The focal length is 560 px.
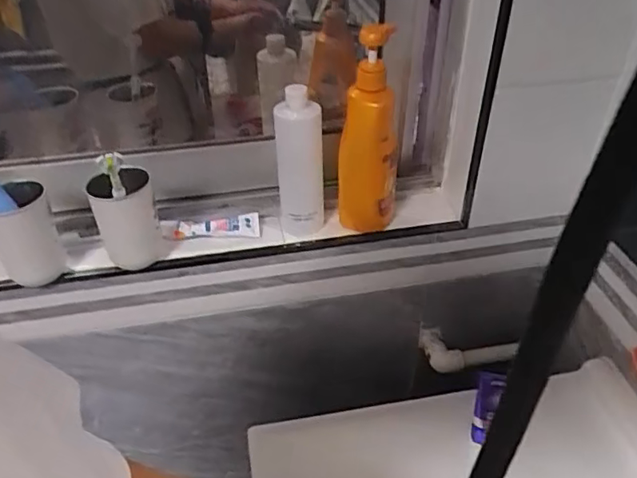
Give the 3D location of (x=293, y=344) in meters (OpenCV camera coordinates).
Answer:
(-0.040, 0.171, 0.919)

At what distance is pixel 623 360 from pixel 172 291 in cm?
66.2

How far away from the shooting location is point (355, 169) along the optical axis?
2.604ft

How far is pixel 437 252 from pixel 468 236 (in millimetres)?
54

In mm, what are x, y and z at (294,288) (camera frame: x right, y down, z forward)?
(-35, 74, 834)

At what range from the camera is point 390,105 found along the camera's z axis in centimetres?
71.4

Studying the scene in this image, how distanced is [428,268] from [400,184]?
0.528 ft

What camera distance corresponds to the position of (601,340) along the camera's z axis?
849 mm

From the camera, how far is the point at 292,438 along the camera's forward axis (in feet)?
2.423

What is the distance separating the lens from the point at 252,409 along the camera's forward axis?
100.7cm

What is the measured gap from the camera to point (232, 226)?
0.805m

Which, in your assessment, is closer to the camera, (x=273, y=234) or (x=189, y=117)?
(x=273, y=234)

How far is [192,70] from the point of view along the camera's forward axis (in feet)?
4.958

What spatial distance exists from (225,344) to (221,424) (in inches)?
8.12

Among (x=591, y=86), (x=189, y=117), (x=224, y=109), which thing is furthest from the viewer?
(x=224, y=109)

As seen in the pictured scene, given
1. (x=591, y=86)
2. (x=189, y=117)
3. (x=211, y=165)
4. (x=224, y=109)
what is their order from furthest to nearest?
(x=224, y=109)
(x=189, y=117)
(x=211, y=165)
(x=591, y=86)

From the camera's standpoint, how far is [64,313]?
0.770 metres

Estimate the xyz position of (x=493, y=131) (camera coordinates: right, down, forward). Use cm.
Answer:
(26.9, -16.5, 86.6)

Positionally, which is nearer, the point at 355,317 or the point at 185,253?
the point at 185,253

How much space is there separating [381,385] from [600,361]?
35.9cm

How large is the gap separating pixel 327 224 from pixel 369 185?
0.289ft

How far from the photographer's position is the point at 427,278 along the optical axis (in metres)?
0.899

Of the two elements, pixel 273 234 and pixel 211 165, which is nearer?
pixel 273 234
